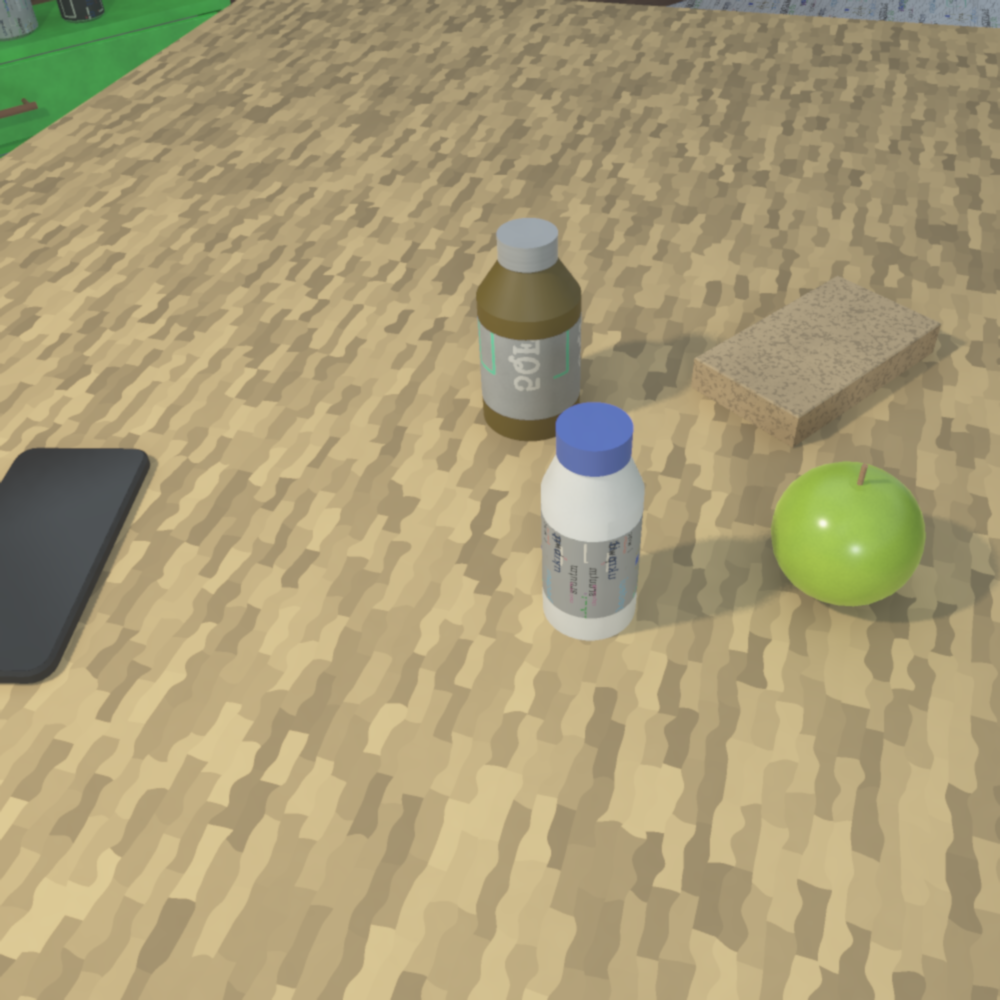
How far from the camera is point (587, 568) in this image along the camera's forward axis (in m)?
0.419

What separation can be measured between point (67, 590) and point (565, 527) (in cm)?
23.8

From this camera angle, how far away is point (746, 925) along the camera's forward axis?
1.170 ft

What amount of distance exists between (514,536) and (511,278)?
0.126 metres

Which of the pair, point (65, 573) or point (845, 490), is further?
point (65, 573)

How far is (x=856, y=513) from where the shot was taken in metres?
0.423

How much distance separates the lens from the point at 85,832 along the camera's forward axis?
0.393m

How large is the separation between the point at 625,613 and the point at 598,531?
0.195ft

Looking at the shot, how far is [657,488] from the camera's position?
1.710 ft

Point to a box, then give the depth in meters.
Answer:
(814, 359), 0.561 meters

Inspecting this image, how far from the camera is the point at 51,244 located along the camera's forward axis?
0.733 meters

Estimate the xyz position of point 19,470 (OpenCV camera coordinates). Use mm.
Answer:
(-253, -16, 539)

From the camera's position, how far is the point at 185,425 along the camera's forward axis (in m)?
0.574

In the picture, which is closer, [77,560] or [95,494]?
[77,560]

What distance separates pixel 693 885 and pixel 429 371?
1.106ft

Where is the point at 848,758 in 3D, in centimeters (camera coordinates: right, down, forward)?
(13.8, 10.2, 40.3)

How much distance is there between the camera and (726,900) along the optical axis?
363 millimetres

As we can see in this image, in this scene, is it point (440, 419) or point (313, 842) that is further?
point (440, 419)
